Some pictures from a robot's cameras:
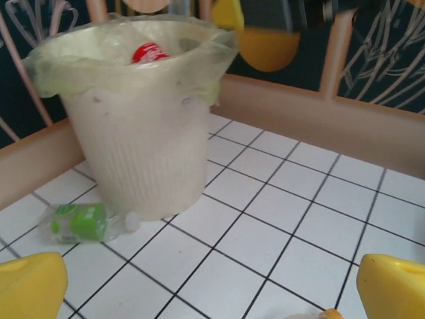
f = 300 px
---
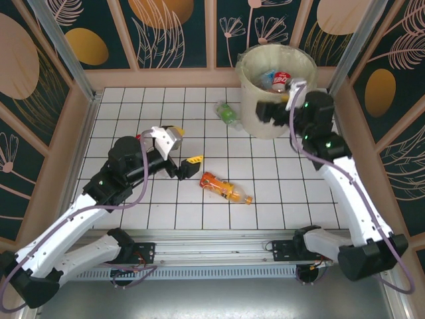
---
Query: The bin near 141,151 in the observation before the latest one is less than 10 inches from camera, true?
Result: nope
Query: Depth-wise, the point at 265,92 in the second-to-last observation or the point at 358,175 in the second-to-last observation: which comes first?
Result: the point at 358,175 in the second-to-last observation
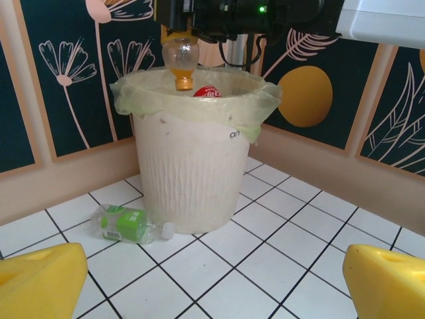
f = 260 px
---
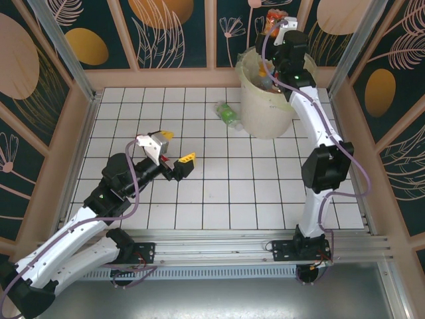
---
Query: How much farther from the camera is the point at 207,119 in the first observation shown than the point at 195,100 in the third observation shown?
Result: 4.7 inches
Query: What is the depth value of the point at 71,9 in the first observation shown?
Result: 23.0 inches
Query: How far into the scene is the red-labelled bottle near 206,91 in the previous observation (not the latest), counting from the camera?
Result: 20.2 inches
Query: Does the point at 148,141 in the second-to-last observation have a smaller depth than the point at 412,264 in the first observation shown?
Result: nope
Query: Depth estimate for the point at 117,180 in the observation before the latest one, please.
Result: 28.6 inches
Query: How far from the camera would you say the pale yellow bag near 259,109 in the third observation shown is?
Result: 18.1 inches
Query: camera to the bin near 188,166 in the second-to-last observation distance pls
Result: 18.3 inches
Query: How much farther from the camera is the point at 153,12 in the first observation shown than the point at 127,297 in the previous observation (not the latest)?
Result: 13.6 inches
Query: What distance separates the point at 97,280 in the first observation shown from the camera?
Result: 17.9 inches
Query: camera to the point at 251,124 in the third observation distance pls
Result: 18.6 inches
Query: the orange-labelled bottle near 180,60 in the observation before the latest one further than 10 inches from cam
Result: yep
